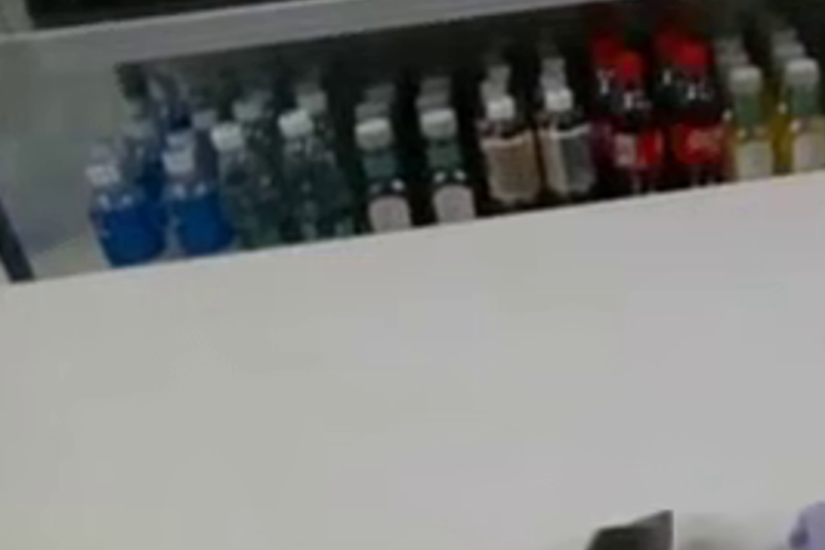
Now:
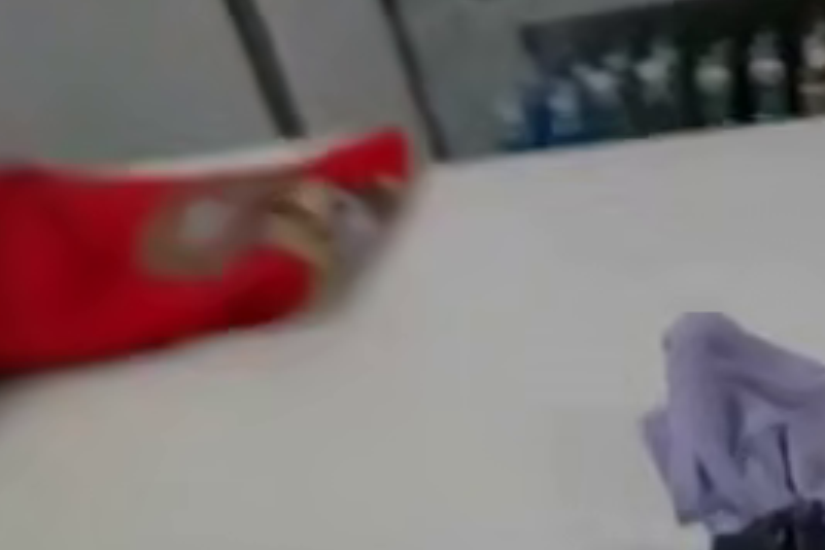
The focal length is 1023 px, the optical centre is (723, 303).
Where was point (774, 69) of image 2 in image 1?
[446, 121]
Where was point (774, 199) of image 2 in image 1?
[465, 355]
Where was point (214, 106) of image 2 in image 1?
out of view
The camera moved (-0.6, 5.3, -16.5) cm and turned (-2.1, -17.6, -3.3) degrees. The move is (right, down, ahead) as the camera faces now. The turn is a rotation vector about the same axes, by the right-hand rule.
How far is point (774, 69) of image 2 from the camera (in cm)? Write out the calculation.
In image 1: (446, 121)
Lens distortion: small
With the camera's turn undone = (446, 121) rotated by (2.1, 17.6, 3.3) degrees = (777, 82)
Parallax in y = 82 - 69 = 13 px
Pixels from centre = 82 - 303 = -221 px
Depth = (focal length * move down - pixels from centre * move ahead) / parallax = (1023 * 5.3 - (-221) * (-16.5)) / 13 = (5421.9 - 3646.5) / 13 = 1775.4 / 13 = 136.6 cm
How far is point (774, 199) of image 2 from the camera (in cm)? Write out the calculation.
In image 1: (465, 355)
Lens distortion: small
With the camera's turn undone = (465, 355) rotated by (2.1, 17.6, 3.3) degrees = (783, 311)
Parallax in y = 311 - 199 = 112 px
Pixels from centre = 311 - 303 = 8 px
Depth = (focal length * move down - pixels from centre * move ahead) / parallax = (1023 * 5.3 - 8 * (-16.5)) / 112 = (5421.9 - (-132)) / 112 = 5553.9 / 112 = 49.6 cm
